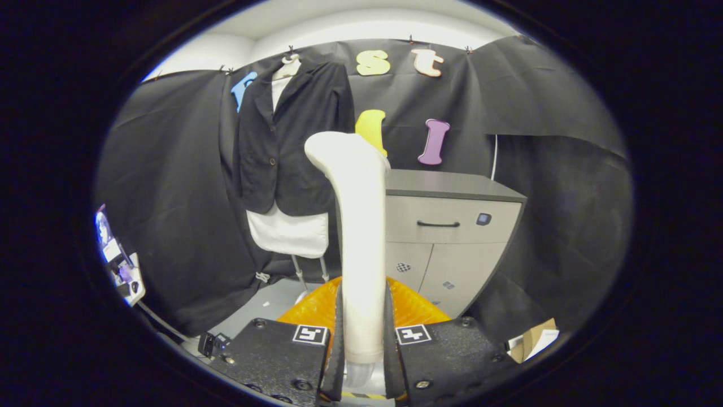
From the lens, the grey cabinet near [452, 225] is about 16.9 inches away.
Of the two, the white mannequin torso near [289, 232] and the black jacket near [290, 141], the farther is the white mannequin torso.
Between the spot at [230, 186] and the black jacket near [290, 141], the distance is 33.4 inches.
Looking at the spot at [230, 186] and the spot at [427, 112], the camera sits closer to the spot at [427, 112].
